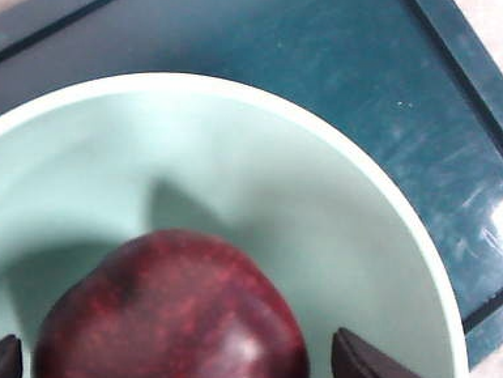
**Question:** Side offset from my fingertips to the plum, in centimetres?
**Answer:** For the plum: 0.3 centimeters to the left.

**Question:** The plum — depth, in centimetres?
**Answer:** 10.7 centimeters, roughly.

